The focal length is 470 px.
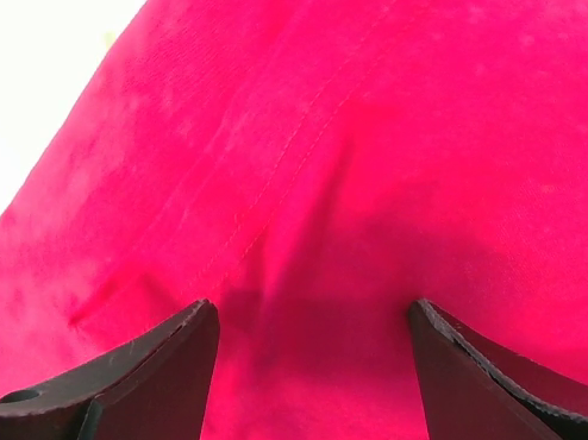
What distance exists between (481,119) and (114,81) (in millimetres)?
108

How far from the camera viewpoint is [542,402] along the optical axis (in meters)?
0.06

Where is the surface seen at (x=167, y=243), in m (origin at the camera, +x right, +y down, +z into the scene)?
(-0.040, 0.007, 0.148)

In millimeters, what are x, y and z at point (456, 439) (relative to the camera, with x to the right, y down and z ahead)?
(34, 46, 94)

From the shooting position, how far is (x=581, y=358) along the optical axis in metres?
0.13

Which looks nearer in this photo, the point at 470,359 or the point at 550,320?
the point at 470,359

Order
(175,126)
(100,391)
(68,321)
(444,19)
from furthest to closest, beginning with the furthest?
(68,321) → (175,126) → (444,19) → (100,391)

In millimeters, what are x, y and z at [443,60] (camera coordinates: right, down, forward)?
(39, -42, 123)

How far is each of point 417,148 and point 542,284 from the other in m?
0.05

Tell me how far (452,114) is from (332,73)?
0.03 m

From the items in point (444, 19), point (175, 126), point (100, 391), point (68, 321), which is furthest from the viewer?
point (68, 321)

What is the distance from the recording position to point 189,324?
0.384ft

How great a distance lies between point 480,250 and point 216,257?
7.8cm

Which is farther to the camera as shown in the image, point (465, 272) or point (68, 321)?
point (68, 321)

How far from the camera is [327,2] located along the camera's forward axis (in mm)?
126

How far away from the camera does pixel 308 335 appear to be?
14.6 centimetres

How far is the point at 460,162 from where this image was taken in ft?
0.42

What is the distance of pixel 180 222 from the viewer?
146 mm

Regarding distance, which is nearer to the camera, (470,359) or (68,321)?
(470,359)

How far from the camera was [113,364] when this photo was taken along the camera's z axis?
89mm

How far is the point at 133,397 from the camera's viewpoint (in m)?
0.08

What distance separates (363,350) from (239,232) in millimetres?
53

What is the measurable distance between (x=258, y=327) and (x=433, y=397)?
0.06 metres
